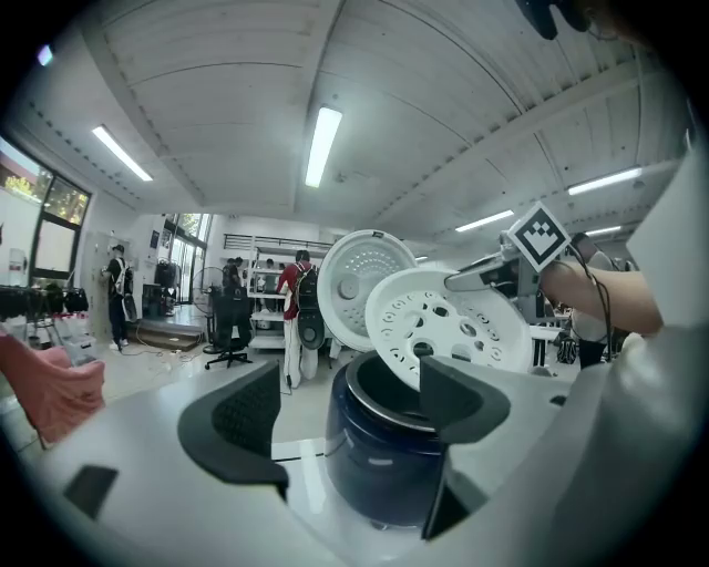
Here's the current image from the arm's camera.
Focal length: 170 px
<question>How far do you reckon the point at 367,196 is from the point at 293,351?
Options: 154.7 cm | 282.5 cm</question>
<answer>282.5 cm</answer>
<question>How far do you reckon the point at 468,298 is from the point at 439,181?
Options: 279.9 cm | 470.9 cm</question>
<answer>279.9 cm</answer>
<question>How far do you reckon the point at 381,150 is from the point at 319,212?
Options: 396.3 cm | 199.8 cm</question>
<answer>199.8 cm</answer>
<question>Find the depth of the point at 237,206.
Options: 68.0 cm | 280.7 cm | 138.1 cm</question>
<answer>280.7 cm</answer>
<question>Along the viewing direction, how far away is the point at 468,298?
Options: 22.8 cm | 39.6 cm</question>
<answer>22.8 cm</answer>
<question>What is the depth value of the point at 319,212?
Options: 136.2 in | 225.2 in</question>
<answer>136.2 in</answer>
